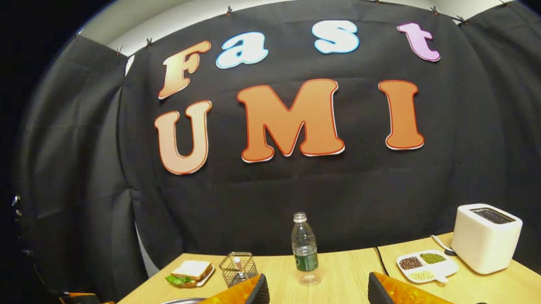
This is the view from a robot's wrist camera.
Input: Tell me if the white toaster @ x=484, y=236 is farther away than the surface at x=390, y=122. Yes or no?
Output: no
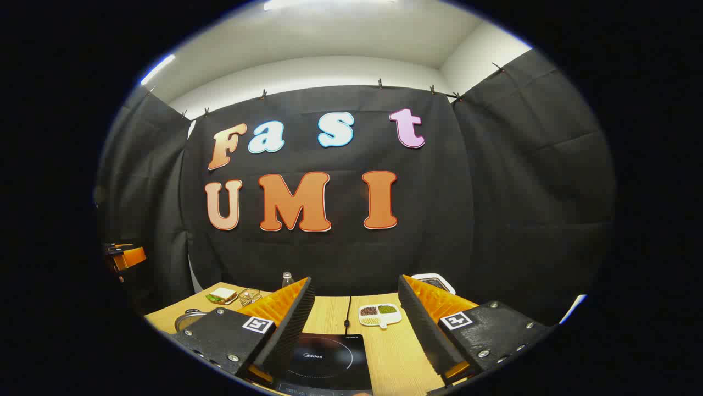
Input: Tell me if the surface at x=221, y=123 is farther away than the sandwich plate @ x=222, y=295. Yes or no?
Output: yes
